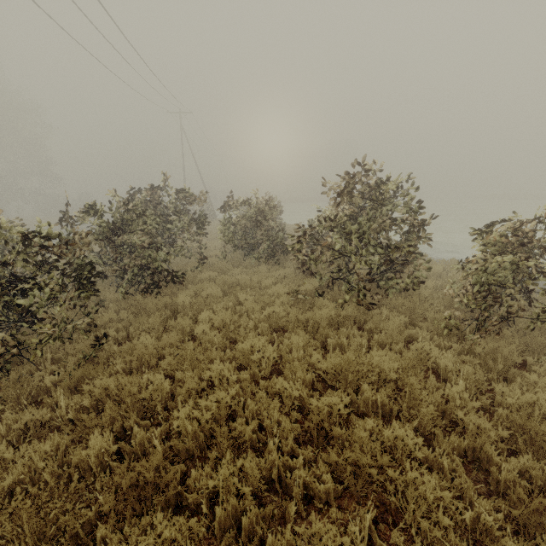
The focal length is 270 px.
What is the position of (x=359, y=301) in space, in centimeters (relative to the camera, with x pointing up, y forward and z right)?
(-67, 643, 204)

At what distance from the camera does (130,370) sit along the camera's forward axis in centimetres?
527

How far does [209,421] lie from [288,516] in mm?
1518

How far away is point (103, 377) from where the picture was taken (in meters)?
4.21

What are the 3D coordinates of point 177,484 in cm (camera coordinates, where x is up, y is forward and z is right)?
(-244, 315, -111)

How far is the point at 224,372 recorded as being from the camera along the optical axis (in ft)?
15.2

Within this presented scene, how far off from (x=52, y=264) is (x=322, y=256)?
6.00 metres

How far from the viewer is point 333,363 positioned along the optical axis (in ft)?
15.5

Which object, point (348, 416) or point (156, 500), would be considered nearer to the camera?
point (156, 500)

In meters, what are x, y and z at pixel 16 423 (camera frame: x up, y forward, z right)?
(-2.21, 4.01, -3.77)

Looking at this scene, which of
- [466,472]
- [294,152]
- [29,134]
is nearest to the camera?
[466,472]

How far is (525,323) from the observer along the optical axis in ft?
19.0

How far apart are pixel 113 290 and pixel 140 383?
532cm

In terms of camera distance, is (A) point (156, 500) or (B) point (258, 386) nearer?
(A) point (156, 500)

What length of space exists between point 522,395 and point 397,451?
6.87 ft

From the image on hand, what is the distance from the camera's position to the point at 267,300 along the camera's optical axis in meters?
7.74

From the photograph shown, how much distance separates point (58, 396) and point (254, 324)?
3.89 meters

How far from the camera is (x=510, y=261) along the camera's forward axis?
17.7 ft

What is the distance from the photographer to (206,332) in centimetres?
626

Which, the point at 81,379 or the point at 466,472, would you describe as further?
the point at 81,379

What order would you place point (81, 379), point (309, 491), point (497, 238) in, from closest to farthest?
1. point (309, 491)
2. point (81, 379)
3. point (497, 238)

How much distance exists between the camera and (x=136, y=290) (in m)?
8.43
